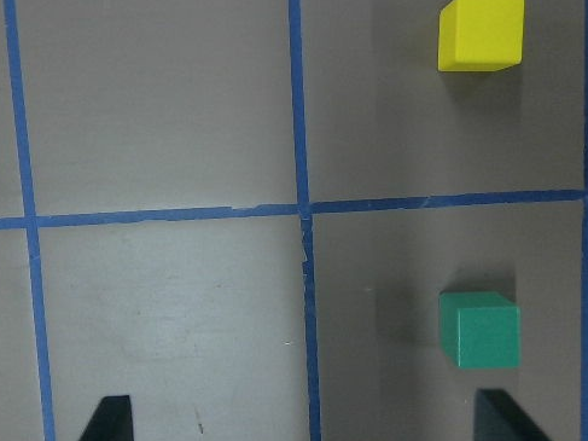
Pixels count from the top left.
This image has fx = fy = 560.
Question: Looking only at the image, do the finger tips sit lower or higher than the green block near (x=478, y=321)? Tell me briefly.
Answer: The finger tips are lower in the image.

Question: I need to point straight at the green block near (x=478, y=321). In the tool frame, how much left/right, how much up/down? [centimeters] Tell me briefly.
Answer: It's 16.0 cm right and 6.6 cm down.

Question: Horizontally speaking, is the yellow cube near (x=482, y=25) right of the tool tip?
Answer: yep

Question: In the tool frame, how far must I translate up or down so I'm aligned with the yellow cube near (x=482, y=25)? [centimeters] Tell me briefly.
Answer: It's 16.0 cm up in the gripper's frame.

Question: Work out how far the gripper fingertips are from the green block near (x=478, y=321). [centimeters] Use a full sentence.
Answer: Right now, the green block near (x=478, y=321) is 32.3 cm from the gripper tips.

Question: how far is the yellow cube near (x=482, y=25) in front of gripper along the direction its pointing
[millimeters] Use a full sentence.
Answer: The forward distance from the fingertips along the approach axis to the yellow cube near (x=482, y=25) is 279 mm.

